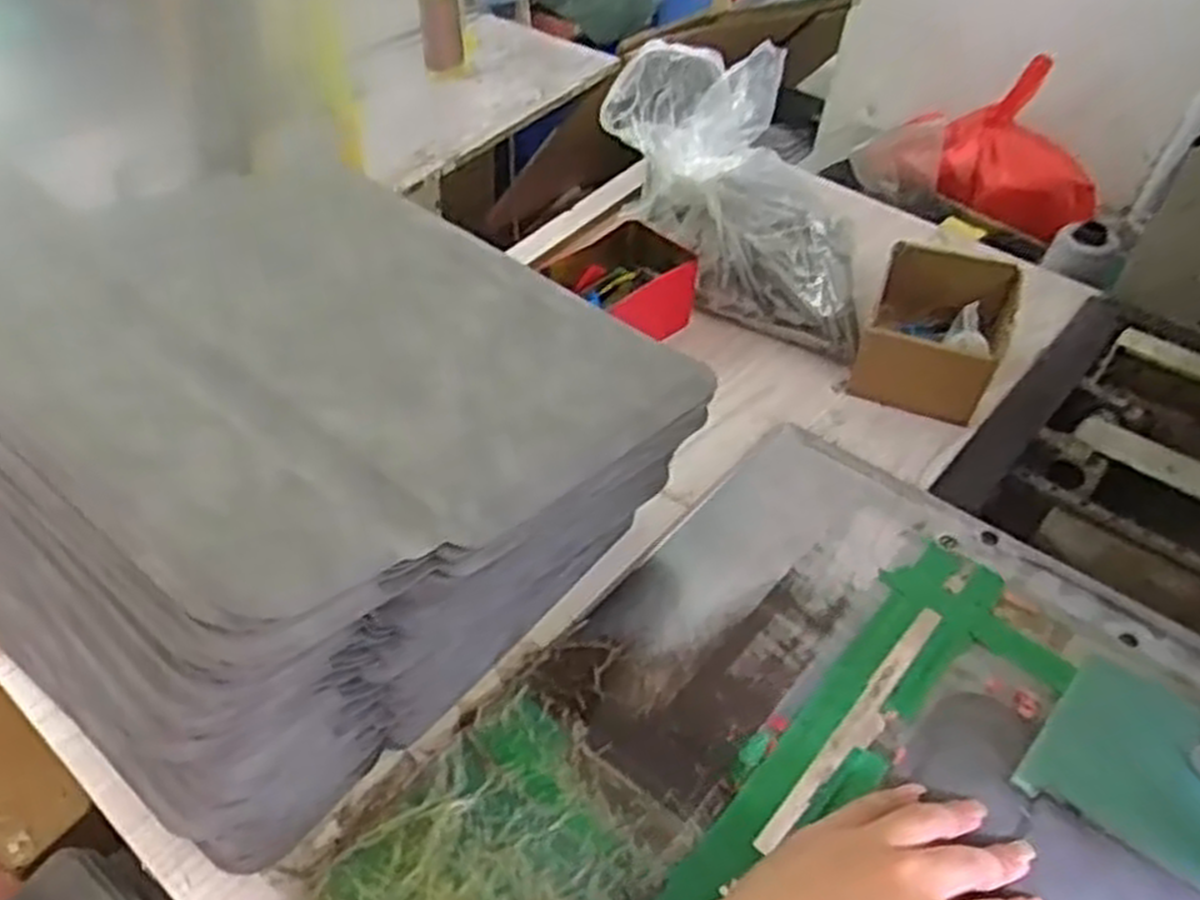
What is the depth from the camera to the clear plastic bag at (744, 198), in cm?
76.0
